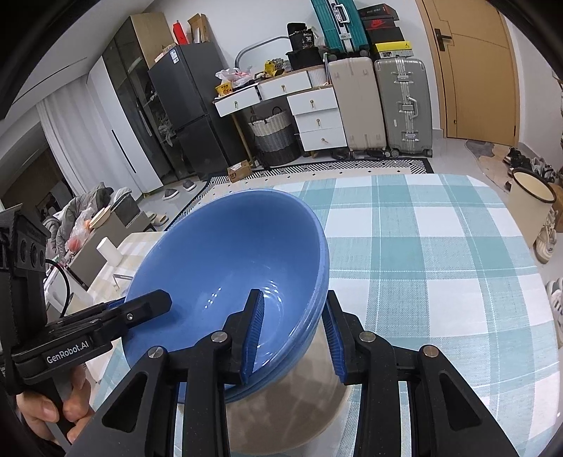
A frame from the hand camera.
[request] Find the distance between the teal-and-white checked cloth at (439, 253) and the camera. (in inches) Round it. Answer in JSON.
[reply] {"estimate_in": 9}
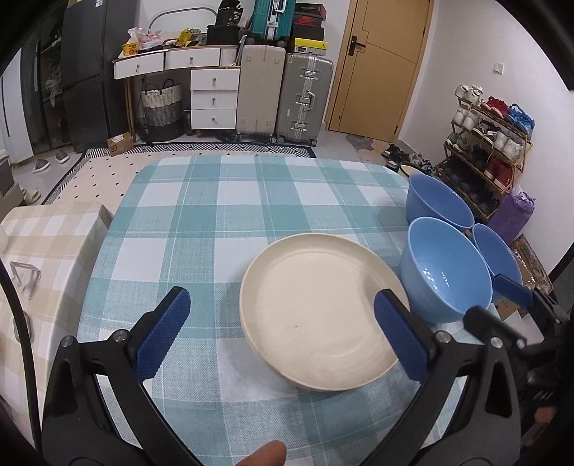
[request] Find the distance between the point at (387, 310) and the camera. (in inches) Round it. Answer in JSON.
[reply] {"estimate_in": 3}
